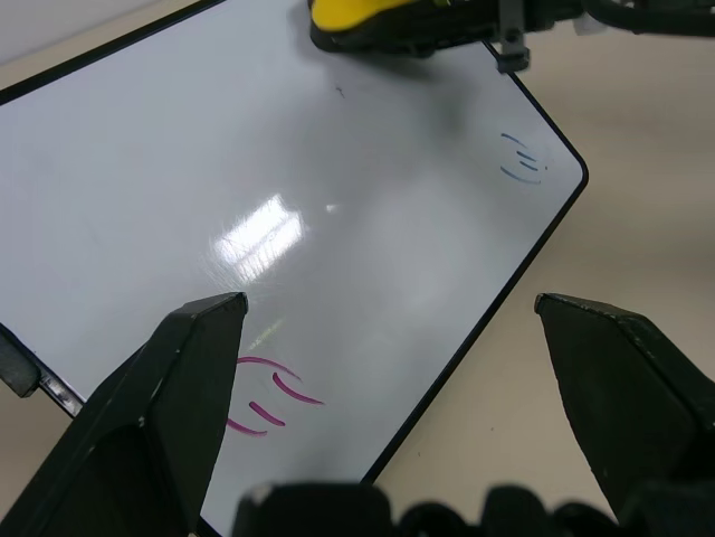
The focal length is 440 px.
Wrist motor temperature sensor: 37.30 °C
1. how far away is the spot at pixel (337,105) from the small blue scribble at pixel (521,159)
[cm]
approx. 10.9 cm
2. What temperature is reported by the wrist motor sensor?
37.30 °C
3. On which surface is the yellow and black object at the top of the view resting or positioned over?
The whiteboard
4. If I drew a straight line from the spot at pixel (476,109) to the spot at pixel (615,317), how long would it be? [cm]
approx. 18.4 cm
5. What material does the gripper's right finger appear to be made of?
Black plastic or rubber
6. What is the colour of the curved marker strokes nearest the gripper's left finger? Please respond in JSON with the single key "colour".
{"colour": "magenta"}
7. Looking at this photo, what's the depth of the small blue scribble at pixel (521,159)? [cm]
approx. 24.1 cm
